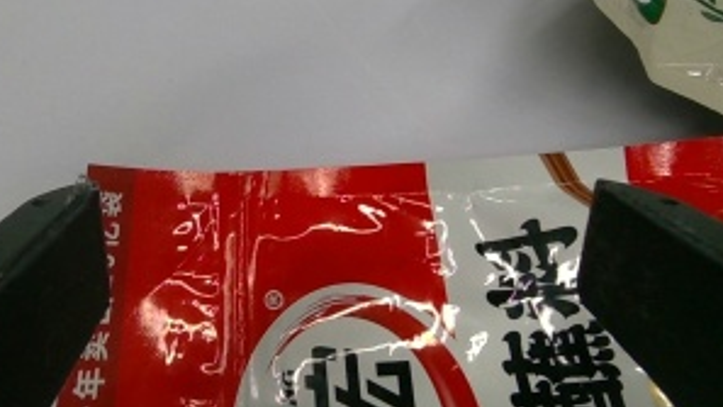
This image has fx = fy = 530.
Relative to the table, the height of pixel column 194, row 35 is 0 inches.
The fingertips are 2 inches off the table.
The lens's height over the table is 6 inches.
